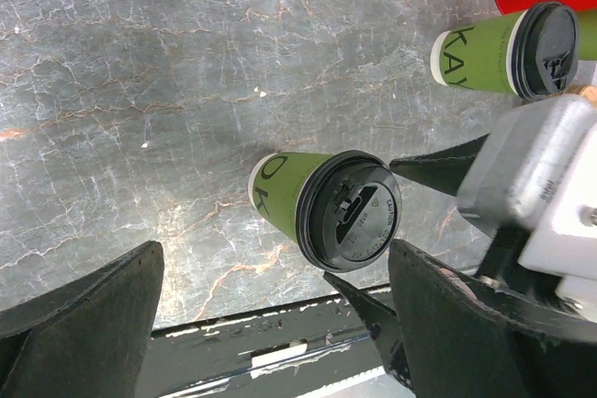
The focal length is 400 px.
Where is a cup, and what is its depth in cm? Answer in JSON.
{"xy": [325, 197], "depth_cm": 26.3}
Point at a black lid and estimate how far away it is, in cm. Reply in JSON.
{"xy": [544, 66], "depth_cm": 35.5}
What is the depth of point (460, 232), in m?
0.557
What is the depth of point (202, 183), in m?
0.339
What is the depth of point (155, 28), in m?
0.291
